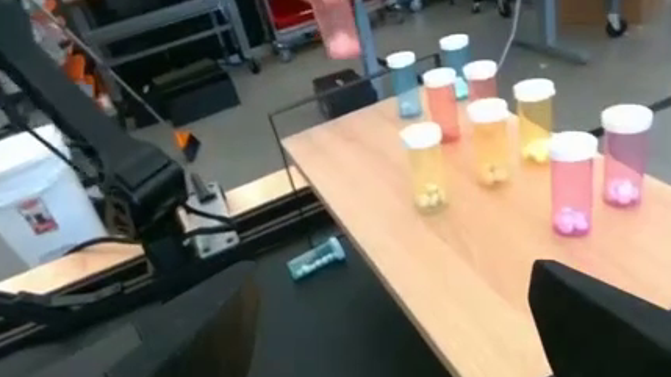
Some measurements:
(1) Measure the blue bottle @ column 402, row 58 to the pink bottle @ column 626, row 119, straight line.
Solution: 0.232 meters.
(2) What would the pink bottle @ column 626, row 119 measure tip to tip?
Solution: 0.065 meters.
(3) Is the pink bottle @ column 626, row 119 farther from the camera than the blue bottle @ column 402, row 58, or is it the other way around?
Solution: The blue bottle.
